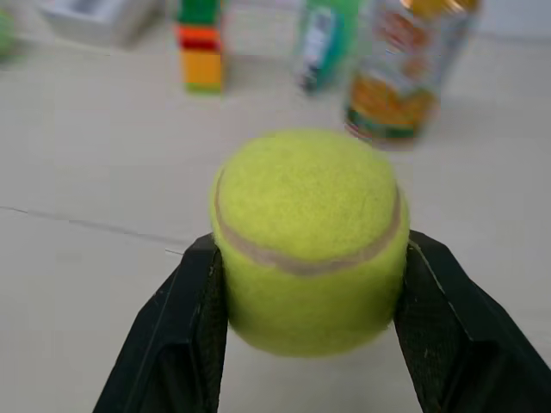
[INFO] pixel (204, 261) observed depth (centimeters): 7.4
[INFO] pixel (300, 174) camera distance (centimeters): 7.7
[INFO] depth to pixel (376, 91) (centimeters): 24.2
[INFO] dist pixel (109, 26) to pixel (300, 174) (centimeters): 34.5
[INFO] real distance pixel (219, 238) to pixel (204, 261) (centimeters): 0.7
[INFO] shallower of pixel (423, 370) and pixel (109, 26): pixel (423, 370)
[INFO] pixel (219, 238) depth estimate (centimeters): 7.9
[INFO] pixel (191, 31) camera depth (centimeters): 26.0
